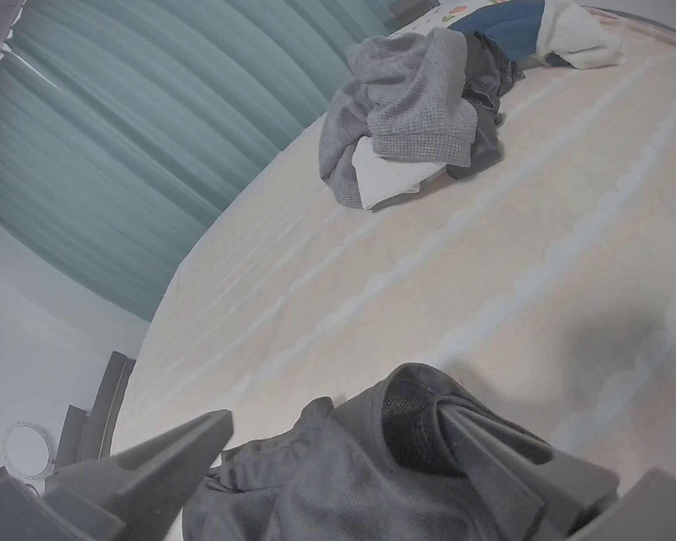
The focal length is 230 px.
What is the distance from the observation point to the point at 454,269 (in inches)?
6.07

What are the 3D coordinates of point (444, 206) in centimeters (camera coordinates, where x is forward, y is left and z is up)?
(19.3, -9.3, 5.7)

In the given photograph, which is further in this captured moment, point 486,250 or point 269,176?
point 269,176

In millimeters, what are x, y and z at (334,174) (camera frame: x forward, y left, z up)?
(304, 3, 129)

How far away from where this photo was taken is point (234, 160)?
1292 mm

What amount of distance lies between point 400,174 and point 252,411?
26.6cm

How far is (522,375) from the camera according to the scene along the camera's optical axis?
93 mm

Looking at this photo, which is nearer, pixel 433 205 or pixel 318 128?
pixel 433 205

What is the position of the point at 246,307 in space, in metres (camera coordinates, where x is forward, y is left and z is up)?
(0.325, 0.136, -0.052)

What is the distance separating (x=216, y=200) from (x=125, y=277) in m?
1.226

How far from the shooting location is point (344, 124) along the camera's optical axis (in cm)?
26.5

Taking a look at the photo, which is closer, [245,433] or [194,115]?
[245,433]

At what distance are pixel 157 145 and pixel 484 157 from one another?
1676 mm

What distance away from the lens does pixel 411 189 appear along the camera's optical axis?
21.1cm

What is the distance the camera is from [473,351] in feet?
0.380

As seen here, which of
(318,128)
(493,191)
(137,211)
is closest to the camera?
(493,191)

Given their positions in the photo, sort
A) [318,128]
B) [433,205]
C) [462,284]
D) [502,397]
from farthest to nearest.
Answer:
[318,128]
[433,205]
[462,284]
[502,397]

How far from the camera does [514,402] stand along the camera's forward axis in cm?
8.8

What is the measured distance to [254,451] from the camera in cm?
14.6

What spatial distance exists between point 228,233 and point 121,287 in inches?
76.69

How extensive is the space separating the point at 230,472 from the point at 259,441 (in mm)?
37

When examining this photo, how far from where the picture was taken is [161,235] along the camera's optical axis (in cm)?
147.7

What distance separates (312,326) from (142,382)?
764mm
